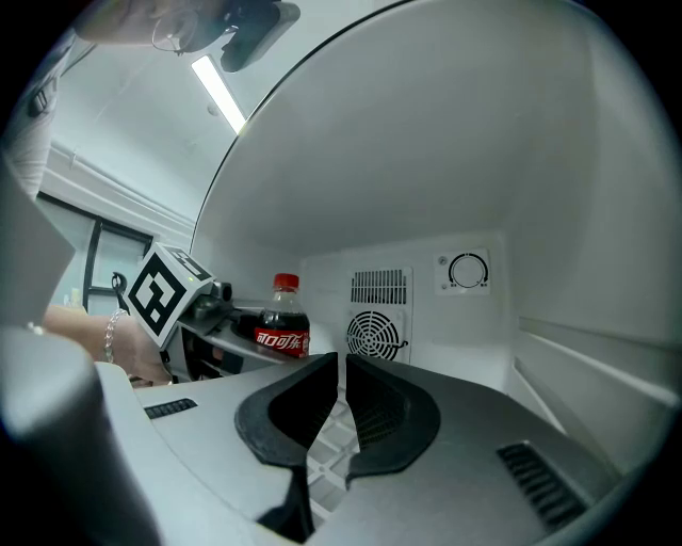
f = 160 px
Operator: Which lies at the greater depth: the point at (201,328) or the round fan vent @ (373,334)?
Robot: round fan vent @ (373,334)
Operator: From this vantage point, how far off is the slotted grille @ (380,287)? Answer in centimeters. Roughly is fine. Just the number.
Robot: 22
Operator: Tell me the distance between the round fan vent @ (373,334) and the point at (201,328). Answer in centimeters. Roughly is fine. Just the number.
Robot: 19
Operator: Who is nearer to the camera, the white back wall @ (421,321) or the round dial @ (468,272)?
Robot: round dial
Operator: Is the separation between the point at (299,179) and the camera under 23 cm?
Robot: yes
